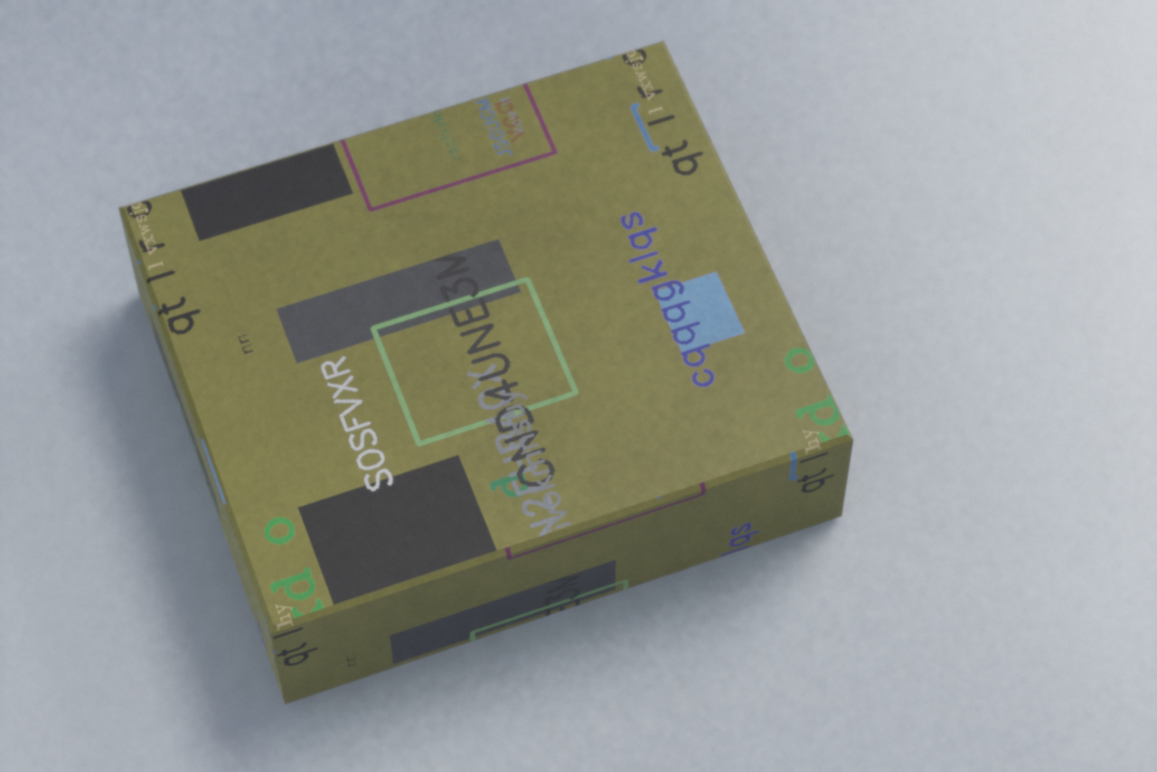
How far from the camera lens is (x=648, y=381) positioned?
1.476 ft

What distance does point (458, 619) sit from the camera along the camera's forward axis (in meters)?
0.449

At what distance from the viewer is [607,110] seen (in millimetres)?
473

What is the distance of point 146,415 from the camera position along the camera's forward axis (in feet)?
1.564

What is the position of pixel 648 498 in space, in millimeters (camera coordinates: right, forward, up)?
(10, 441, -16)

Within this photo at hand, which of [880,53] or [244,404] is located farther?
[880,53]

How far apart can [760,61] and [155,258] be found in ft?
0.359

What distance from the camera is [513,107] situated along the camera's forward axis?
47.4 cm

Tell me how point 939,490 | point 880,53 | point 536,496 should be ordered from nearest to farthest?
point 536,496 → point 939,490 → point 880,53

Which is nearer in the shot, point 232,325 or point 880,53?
point 232,325

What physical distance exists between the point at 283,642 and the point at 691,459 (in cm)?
6.3

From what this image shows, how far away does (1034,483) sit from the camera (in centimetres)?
47.0

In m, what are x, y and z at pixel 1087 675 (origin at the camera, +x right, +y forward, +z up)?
(0.074, 0.455, -0.042)

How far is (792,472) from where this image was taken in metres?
0.448

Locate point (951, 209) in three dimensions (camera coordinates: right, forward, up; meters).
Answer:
(0.059, 0.495, 0.028)

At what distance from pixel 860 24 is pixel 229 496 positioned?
0.462ft

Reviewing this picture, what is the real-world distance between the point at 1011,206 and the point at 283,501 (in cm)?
13.1

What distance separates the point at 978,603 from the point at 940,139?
0.082 m

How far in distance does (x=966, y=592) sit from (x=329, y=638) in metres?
0.095

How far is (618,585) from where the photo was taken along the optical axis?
18.06 inches

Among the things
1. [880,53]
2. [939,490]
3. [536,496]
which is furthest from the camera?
[880,53]

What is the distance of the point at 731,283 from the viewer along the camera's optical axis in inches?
18.04
